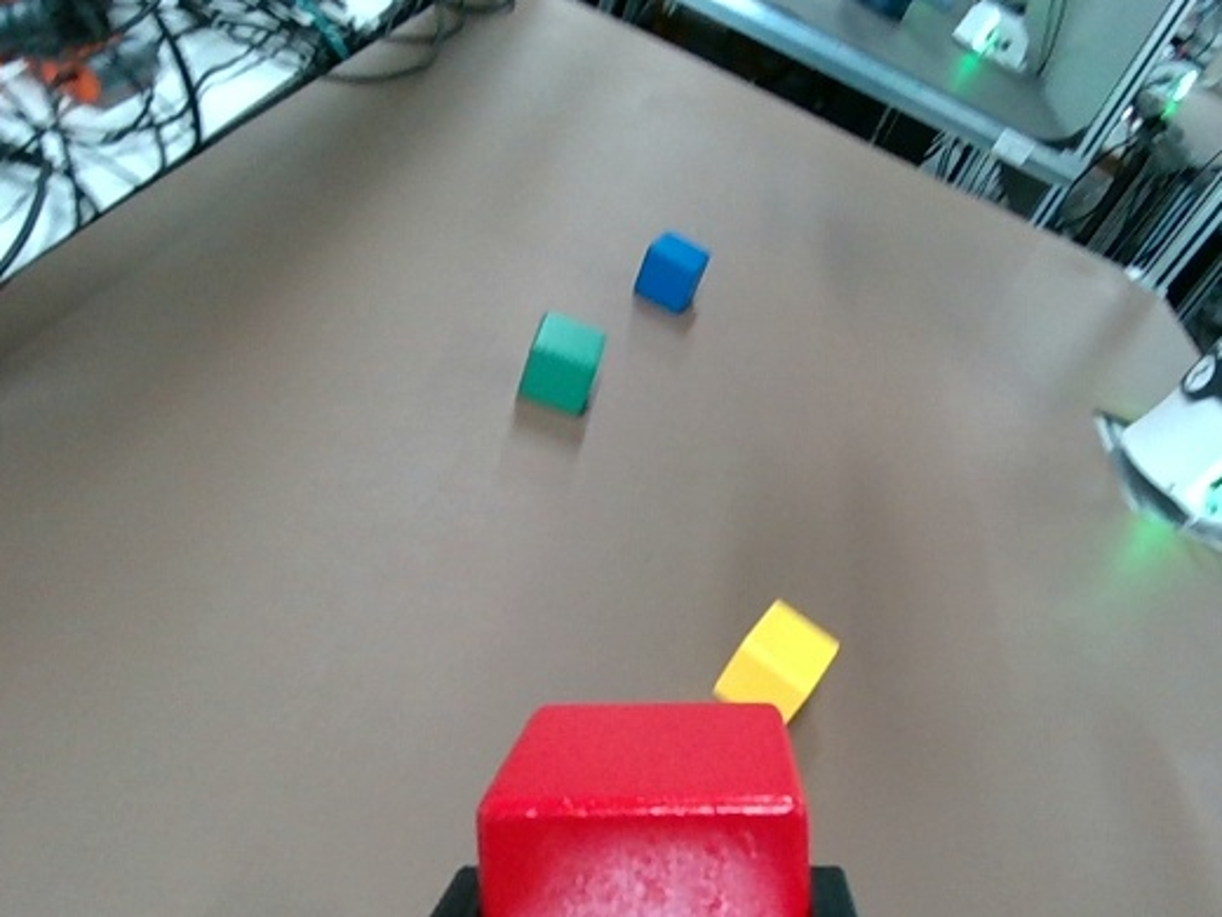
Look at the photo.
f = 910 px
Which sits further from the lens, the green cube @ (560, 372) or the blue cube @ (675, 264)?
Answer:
The blue cube
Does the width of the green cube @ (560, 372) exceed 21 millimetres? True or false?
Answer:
True
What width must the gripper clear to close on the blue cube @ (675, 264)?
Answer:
54 millimetres
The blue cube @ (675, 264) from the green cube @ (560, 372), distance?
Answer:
218 millimetres
